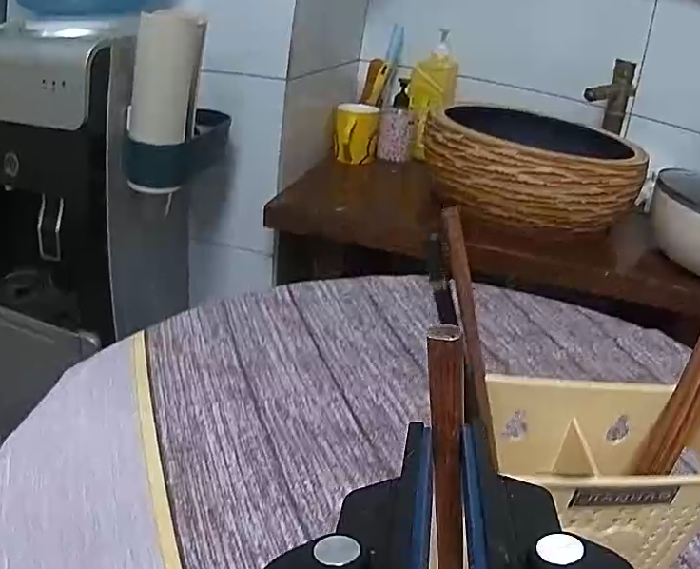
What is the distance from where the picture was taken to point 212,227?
998 mm

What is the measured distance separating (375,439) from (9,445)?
11.50 inches

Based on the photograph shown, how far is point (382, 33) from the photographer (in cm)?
115.6

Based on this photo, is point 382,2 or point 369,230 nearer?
point 369,230

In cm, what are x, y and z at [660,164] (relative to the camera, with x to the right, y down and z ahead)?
(65.6, -26.3, 110.2)

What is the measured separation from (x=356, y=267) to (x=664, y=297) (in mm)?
476

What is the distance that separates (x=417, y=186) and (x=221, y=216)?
0.345 m

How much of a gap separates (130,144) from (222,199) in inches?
10.35

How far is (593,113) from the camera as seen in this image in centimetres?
110.3

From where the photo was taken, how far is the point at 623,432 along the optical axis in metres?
0.284

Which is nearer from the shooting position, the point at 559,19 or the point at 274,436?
the point at 274,436

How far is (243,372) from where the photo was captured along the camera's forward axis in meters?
0.503

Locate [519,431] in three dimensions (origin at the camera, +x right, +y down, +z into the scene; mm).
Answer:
(86, 76, 285)

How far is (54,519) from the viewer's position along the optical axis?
0.333m

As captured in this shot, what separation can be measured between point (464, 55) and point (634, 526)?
3.545 ft

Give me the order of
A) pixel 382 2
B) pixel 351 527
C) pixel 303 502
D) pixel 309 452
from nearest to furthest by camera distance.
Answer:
pixel 351 527, pixel 303 502, pixel 309 452, pixel 382 2

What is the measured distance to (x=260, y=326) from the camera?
57.0cm

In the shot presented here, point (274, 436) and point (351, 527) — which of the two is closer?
point (351, 527)

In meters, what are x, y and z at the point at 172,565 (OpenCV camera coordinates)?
(-0.116, 0.171, 0.321)

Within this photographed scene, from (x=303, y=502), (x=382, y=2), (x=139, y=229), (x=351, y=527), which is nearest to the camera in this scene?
(x=351, y=527)

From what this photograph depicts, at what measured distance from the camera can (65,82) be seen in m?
0.627

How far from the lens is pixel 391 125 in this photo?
3.584 feet

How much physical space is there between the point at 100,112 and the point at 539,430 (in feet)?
2.090
